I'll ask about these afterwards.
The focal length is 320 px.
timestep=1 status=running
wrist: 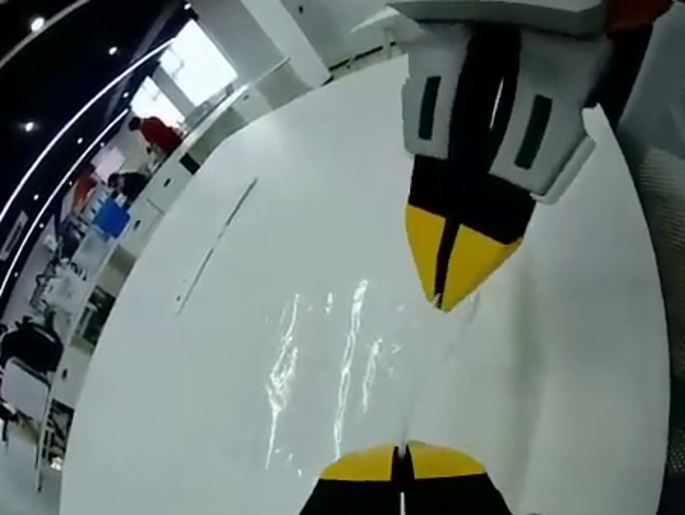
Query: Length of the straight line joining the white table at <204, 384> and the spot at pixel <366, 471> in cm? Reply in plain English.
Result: It's about 31.4 cm.
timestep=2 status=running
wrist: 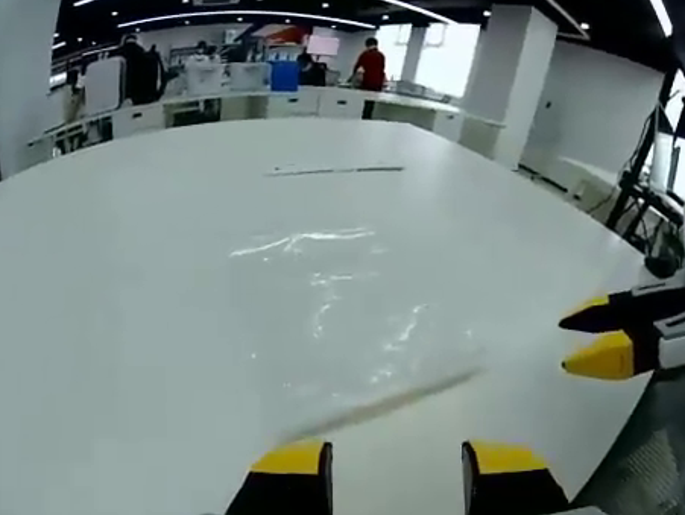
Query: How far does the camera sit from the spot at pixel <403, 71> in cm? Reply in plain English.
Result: About 603.5 cm from the camera.
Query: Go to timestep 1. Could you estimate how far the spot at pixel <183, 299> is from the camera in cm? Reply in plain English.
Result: 49.3 cm.
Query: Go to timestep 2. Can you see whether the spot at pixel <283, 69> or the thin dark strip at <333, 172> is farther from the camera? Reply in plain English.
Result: The spot at pixel <283, 69>, it's more distant.
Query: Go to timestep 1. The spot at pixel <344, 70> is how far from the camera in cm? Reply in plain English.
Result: Estimated at 429.1 cm.
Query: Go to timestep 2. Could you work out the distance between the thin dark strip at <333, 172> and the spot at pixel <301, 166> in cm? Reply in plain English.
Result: Around 6.6 cm, point to point.
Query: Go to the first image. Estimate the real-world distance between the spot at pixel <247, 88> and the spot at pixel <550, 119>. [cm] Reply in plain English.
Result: roughly 363.1 cm
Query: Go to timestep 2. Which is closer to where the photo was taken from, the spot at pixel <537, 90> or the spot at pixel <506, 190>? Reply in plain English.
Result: The spot at pixel <506, 190> sits closer.
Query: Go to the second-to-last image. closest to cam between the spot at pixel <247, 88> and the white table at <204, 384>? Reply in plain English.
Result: the white table at <204, 384>
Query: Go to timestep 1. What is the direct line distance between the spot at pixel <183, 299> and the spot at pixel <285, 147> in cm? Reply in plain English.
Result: Roughly 36.8 cm in a straight line.
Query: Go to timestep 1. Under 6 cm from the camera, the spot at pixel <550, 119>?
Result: no
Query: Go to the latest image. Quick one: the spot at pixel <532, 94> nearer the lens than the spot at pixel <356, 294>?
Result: no
